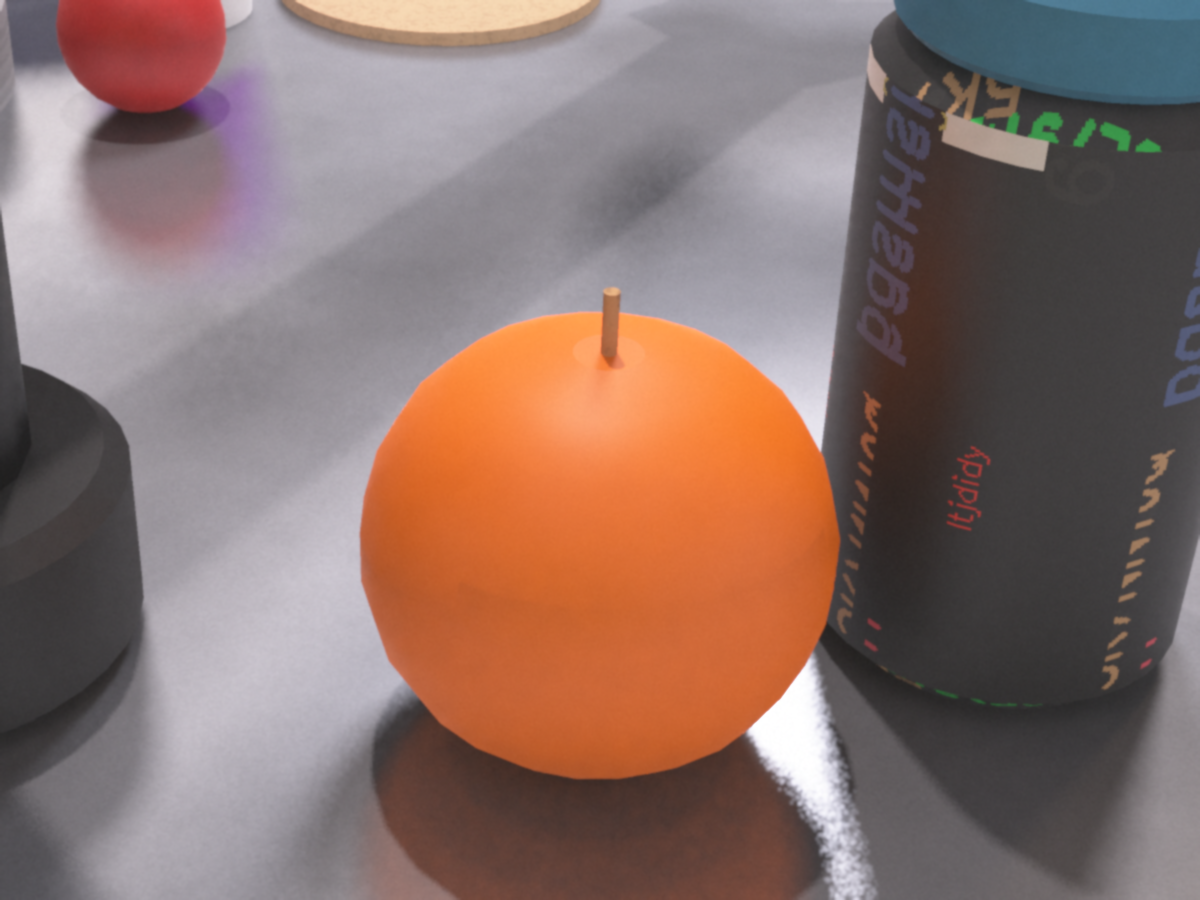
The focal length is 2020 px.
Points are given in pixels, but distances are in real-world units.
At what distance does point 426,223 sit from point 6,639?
0.197m

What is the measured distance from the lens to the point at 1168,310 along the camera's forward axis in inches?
11.52

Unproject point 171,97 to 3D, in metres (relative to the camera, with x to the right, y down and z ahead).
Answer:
(-0.109, -0.090, 0.515)

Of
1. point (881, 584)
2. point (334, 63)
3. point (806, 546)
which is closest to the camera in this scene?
point (806, 546)

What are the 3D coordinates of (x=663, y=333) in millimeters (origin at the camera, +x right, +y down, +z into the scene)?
(10, -18, 305)

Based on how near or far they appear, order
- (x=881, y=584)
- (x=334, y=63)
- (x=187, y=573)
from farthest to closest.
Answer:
(x=334, y=63) > (x=187, y=573) > (x=881, y=584)

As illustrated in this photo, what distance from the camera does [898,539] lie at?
0.324 meters

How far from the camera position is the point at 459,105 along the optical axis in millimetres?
541

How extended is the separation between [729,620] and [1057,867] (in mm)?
69

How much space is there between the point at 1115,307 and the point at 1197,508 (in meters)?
0.050

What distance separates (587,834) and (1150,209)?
12.5 cm

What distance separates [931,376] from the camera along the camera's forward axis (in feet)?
1.004

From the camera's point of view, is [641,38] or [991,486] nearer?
[991,486]

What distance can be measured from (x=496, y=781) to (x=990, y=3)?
0.458ft

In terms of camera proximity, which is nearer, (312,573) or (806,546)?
(806,546)

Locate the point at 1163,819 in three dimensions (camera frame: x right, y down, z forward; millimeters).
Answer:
(89, 58, 318)

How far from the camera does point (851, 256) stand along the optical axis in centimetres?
31.9

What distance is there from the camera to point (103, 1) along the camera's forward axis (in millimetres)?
499

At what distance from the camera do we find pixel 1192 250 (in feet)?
0.945

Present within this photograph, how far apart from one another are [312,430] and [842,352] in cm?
12.3

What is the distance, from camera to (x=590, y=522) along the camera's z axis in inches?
10.98

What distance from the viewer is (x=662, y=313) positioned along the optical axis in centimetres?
44.9
